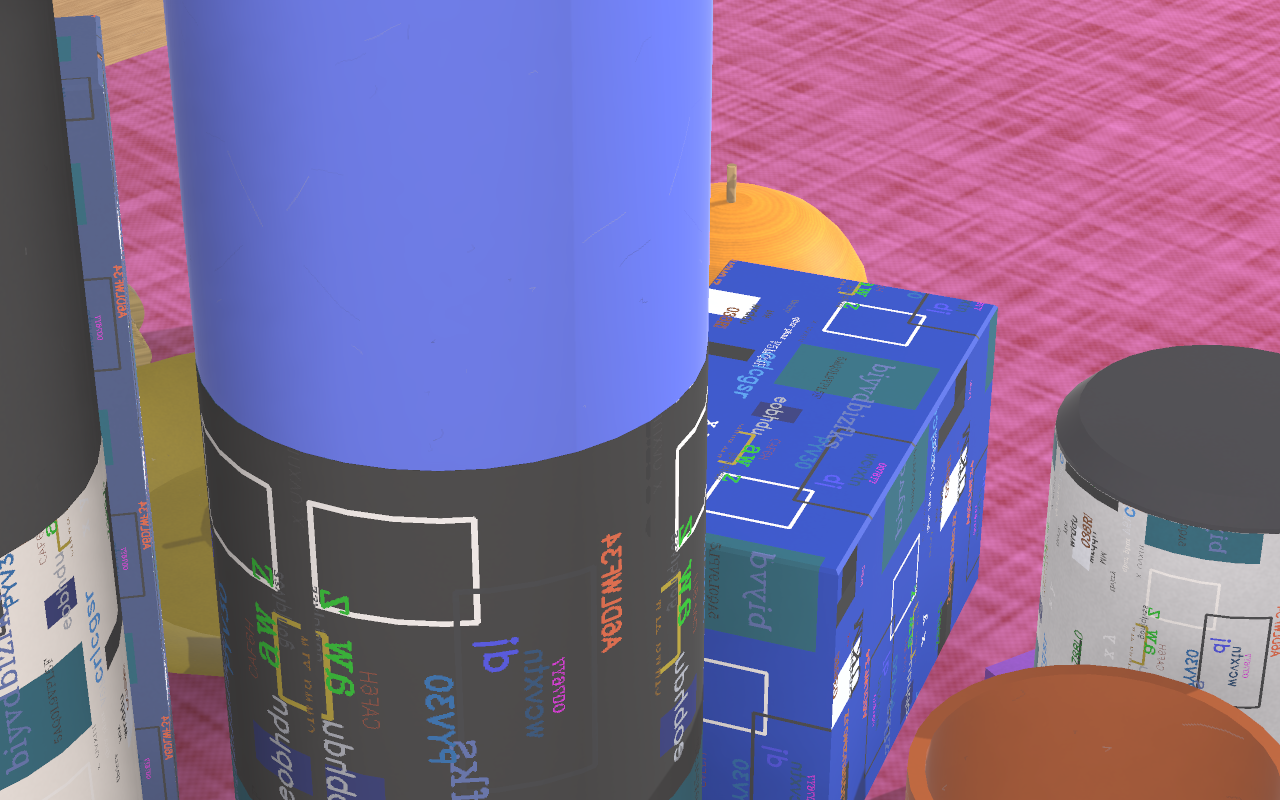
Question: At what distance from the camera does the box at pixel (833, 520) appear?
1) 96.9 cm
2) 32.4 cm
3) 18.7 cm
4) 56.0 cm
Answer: 4)

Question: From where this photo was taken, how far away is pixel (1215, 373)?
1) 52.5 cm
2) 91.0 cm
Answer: 1)

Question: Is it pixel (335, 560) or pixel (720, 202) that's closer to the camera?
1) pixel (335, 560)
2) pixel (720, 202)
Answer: 1)

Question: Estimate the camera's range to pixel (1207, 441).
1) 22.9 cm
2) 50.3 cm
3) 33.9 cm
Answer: 2)

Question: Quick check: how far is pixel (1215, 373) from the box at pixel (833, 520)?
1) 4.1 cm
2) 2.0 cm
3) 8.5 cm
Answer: 3)

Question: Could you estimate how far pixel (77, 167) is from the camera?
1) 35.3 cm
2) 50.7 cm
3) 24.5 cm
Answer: 2)

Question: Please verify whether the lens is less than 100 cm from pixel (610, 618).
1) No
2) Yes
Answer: 2)

